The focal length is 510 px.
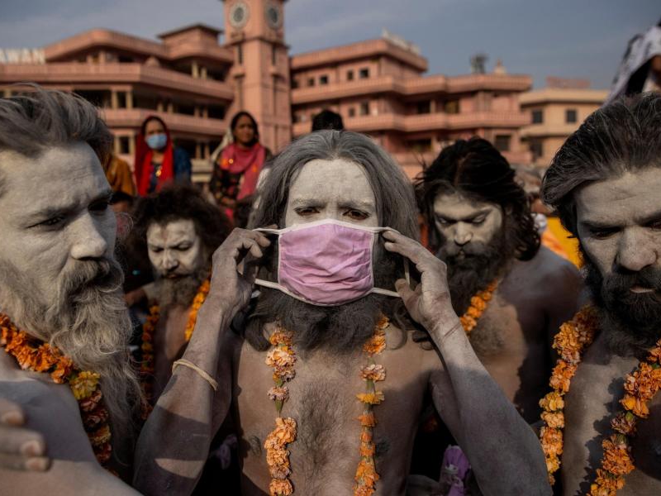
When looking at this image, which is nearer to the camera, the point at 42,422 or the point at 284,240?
the point at 42,422

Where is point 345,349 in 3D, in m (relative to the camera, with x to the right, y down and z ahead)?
(0.08, 0.51, 2.57)

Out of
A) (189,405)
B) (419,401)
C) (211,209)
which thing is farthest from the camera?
(211,209)

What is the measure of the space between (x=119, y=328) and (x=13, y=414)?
92 centimetres

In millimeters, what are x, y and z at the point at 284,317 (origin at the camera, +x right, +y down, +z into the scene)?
(-240, 365, 2642)

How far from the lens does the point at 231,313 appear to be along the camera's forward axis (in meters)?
2.42

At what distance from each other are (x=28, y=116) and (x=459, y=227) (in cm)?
320

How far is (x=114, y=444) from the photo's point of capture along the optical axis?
2.12 metres

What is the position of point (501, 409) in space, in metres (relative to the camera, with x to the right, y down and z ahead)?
(0.72, 0.68, 2.15)

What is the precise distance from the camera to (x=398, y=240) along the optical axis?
2.58 meters

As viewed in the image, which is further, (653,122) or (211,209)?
(211,209)

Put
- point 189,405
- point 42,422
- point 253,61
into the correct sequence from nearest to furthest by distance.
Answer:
point 42,422
point 189,405
point 253,61

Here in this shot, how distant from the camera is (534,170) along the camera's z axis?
9.11 meters

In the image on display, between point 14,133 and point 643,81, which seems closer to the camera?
point 14,133

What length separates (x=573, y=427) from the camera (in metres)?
2.63

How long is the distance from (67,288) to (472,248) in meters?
3.10

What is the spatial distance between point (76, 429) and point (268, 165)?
2.49 meters

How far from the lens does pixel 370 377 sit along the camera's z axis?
253cm

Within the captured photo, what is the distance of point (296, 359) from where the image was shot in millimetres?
2598

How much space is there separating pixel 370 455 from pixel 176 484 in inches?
34.6

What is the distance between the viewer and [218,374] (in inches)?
98.4

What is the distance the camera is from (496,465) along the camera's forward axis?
209cm

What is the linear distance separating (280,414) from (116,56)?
3754cm
